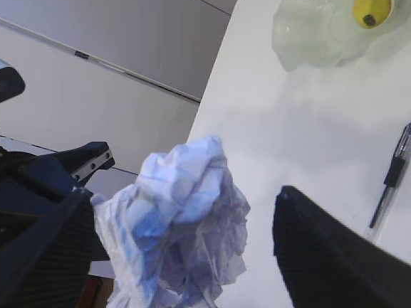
Question: In the eye-in-hand camera, how far vertically is the paper @ (183, 215) from the gripper's approach line (centimetres)?
Answer: Down 0.3 centimetres.

